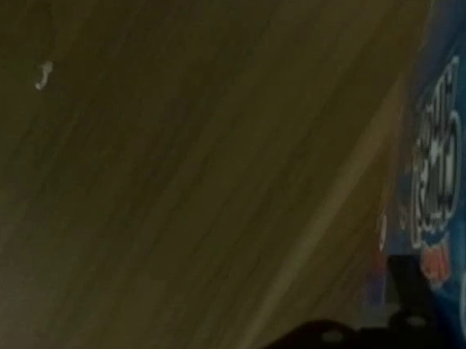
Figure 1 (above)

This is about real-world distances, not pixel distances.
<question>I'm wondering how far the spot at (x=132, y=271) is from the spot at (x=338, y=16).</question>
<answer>about 18.1 cm</answer>
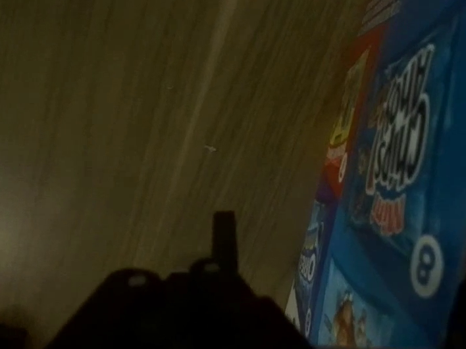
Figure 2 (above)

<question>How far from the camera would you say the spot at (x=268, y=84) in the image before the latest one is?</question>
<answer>about 33.1 cm</answer>
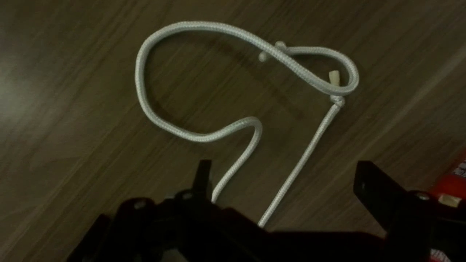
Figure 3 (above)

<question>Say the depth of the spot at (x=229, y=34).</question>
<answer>about 20.4 cm</answer>
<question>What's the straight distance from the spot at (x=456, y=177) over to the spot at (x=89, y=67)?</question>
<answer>about 32.6 cm</answer>
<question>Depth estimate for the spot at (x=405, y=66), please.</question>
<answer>about 22.5 cm</answer>
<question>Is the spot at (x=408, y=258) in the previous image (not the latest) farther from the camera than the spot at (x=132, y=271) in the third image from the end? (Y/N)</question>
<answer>N</answer>
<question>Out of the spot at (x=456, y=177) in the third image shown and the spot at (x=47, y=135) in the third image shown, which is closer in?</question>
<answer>the spot at (x=47, y=135) in the third image shown</answer>
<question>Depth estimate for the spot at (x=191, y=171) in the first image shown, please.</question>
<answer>about 33.7 cm</answer>
